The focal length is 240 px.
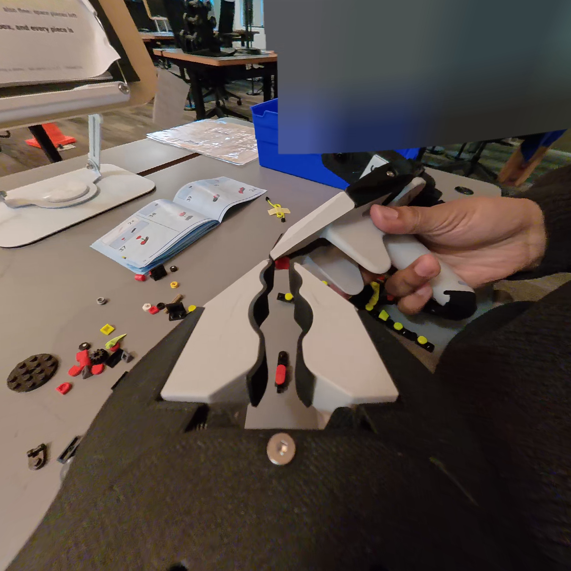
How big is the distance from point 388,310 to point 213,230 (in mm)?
257

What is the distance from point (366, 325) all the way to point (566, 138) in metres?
4.468

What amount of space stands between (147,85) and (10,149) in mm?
3119

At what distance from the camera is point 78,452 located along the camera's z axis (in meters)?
0.053

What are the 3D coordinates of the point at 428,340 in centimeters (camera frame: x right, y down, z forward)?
(14.4, 5.5, 24.0)

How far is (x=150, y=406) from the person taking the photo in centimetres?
6.2

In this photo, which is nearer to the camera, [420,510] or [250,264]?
[420,510]

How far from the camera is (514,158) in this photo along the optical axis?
6.618 ft

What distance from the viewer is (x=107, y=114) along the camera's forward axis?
10.116ft

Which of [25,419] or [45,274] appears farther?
[45,274]

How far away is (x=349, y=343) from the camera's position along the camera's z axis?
80 millimetres

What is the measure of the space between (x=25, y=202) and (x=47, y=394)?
0.331 m

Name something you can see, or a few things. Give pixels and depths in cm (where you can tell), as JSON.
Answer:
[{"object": "open instruction booklet", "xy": [173, 222], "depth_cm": 32.3}, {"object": "white stand", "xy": [71, 191], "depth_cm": 37.8}, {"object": "blue bin", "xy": [278, 148]}, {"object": "plastic bag", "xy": [210, 139], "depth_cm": 60.1}, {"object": "round black plate", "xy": [32, 372], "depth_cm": 19.8}]

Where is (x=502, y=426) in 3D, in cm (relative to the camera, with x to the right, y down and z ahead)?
(12.1, 7.8, 13.3)

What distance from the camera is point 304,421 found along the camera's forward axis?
185 millimetres

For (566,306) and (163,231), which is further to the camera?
(163,231)

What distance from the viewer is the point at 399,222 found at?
16.7cm

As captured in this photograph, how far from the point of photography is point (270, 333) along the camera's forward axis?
9.35 inches
